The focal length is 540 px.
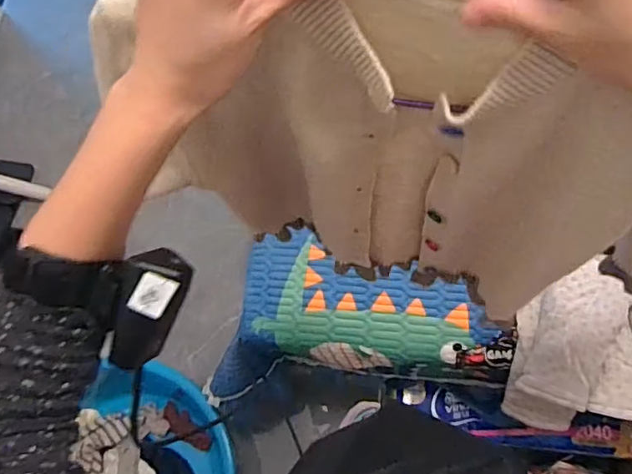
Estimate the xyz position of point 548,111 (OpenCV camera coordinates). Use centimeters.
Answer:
(13.2, -7.2, 29.7)

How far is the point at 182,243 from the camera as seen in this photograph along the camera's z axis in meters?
1.58

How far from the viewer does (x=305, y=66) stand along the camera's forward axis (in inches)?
12.95

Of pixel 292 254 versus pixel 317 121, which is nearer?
pixel 317 121

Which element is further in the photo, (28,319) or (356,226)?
(356,226)

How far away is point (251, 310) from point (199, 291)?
0.59 metres

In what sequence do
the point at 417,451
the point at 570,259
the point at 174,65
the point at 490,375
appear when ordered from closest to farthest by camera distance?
the point at 174,65
the point at 570,259
the point at 417,451
the point at 490,375

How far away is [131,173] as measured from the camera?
0.968ft

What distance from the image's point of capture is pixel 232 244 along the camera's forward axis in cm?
155.0

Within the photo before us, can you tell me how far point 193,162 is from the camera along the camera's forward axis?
1.353 ft

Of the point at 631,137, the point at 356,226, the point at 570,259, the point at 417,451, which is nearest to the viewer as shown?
the point at 631,137

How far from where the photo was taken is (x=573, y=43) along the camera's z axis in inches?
9.41

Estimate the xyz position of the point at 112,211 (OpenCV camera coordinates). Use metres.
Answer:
(-0.110, -0.014, 0.302)

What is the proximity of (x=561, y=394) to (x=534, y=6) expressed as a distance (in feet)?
2.48

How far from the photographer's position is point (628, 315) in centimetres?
79.3

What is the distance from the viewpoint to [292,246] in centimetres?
102.7

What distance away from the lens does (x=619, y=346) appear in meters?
0.80

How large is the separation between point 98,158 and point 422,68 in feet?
0.62

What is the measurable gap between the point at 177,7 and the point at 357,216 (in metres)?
0.26

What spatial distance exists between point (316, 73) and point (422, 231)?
223mm

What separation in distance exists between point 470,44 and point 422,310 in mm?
712

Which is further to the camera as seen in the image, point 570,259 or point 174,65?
point 570,259

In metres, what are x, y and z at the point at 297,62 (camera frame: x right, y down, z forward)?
(-0.011, -0.106, 0.328)
